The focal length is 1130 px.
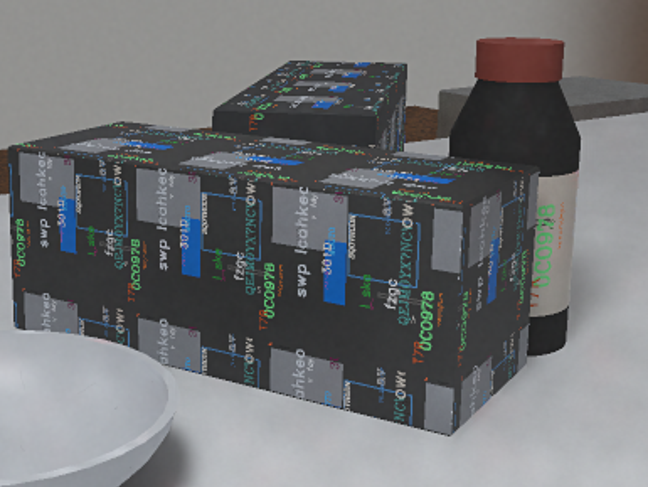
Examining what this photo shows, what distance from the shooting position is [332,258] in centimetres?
35.6

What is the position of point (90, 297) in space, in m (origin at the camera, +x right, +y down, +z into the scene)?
(-0.085, 0.020, 0.406)

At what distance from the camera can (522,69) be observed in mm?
401

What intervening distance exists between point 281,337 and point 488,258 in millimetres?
70

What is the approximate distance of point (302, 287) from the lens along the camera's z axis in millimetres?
363

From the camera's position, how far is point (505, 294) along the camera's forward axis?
1.241 feet

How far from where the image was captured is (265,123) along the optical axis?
0.488 m

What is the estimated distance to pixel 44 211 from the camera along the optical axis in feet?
1.336

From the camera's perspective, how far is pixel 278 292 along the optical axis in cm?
36.8

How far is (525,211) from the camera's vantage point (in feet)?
1.265

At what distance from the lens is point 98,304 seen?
40.5 centimetres

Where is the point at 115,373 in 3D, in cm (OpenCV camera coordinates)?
(-6.3, 3.9, 33.8)

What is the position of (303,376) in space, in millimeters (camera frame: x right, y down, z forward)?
(-7, 43, 370)
